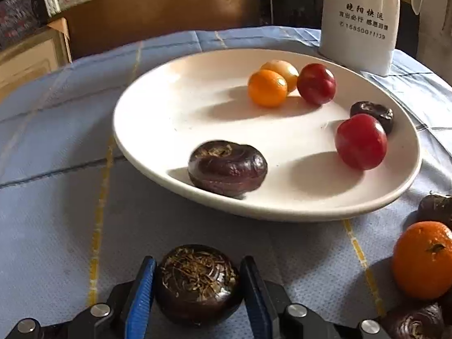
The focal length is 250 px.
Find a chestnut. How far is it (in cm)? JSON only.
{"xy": [229, 169], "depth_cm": 13.4}
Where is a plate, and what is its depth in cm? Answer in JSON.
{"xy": [193, 101], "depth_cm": 23.2}
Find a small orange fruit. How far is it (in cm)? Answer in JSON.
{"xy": [266, 88], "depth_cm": 19.5}
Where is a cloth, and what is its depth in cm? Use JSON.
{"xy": [41, 217], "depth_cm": 16.7}
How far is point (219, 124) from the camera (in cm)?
20.4
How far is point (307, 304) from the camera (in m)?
0.112
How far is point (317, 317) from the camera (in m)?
0.071
